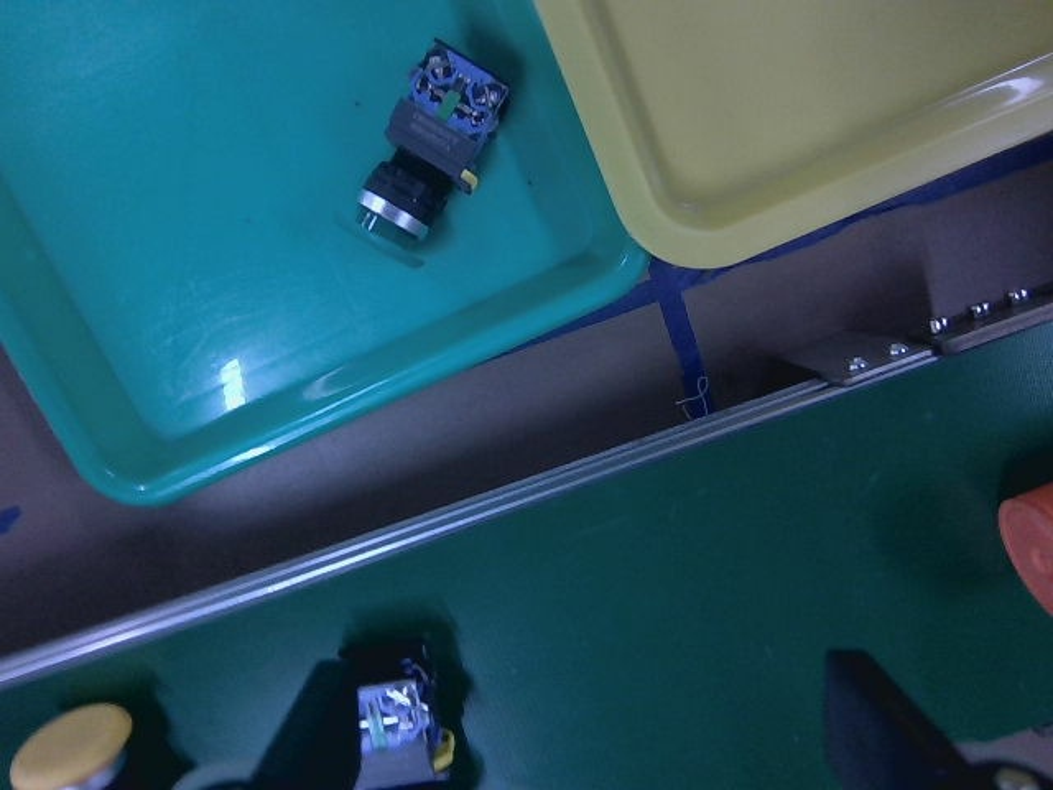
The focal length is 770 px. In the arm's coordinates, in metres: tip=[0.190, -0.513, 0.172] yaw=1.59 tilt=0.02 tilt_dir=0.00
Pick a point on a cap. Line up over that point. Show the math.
Cap: at (1025, 517)
Where the gripper would land: (564, 520)
Error right in the picture: about 0.149 m
Error up in the picture: about 0.002 m
Picture right, in the arm's axes = (cos(yaw), sin(yaw)) = (cos(1.59), sin(1.59)) = (-0.019, 1.000)
Picture up, in the arm's axes = (-sin(yaw), cos(yaw)) = (-1.000, -0.019)
Move = error right * picture right + error up * picture up = 0.149 * (-0.019, 1.000) + 0.002 * (-1.000, -0.019) = (-0.005, 0.149) m
Target = tip + move = (0.190, -0.513) + (-0.005, 0.149) = (0.185, -0.364) m
Length of the move = sqrt((-0.005)^2 + 0.149^2) = 0.149 m
Lined up before the move (within 0.02 m)? 0.149 >= 0.02, so no
